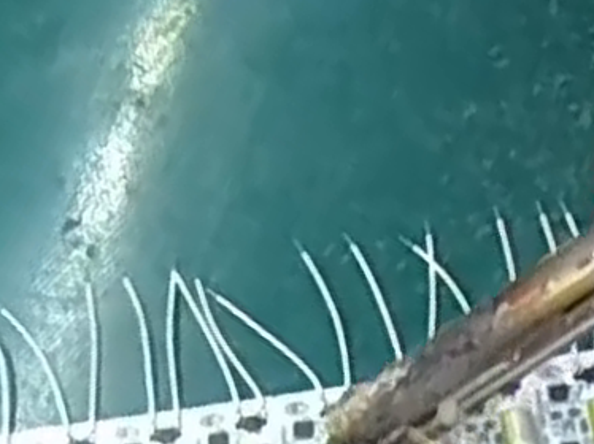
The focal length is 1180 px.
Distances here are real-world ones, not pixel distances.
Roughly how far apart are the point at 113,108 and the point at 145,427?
0.306 feet

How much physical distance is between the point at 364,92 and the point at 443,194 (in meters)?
0.04

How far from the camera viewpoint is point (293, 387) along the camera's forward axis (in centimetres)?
31.8

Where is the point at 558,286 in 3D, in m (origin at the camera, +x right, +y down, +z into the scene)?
(0.052, 0.013, 0.236)

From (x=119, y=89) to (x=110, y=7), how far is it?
2.9 centimetres

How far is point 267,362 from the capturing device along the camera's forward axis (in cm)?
32.1

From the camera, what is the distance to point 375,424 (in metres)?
0.26

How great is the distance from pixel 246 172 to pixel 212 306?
0.04 metres

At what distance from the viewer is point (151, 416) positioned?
0.32 m

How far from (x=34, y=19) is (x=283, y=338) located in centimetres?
12.7

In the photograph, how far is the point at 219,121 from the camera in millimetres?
345

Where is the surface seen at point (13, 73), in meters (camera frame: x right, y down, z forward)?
(-0.084, -0.044, 0.357)

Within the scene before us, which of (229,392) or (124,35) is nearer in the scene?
(229,392)

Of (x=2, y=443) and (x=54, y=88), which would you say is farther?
(x=54, y=88)

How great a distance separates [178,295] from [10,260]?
0.160 ft

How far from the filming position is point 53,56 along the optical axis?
0.36m

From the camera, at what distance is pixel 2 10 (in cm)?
36.6

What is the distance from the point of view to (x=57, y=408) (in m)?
0.32

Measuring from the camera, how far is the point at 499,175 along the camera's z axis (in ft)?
1.09

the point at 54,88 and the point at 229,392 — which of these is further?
the point at 54,88

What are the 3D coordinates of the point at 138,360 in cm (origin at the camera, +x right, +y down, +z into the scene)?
(-4.3, 3.7, 32.4)
